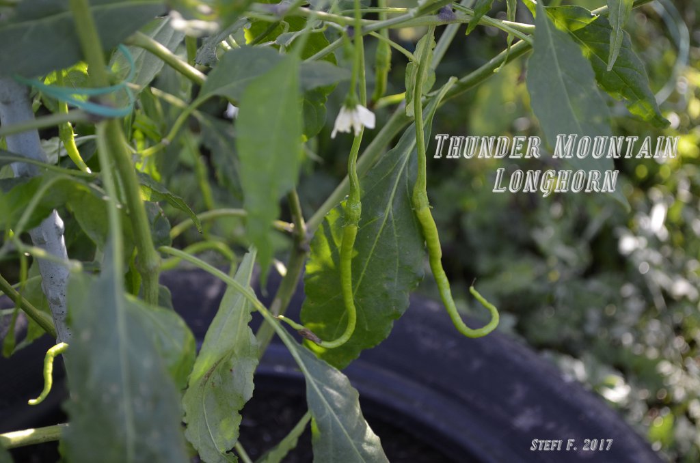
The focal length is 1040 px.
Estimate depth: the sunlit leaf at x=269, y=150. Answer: Depth: 35.5 cm.
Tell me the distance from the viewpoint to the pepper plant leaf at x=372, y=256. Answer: It's roughly 49.9 cm from the lens.
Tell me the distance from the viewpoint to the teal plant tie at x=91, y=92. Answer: Estimated at 38.3 cm.
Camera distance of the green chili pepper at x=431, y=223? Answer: I'd estimate 48.8 cm.
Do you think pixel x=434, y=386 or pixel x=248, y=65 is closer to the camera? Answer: Pixel x=248, y=65 is closer.
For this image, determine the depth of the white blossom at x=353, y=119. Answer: I'd estimate 42.6 cm.
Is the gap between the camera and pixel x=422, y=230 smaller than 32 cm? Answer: No.
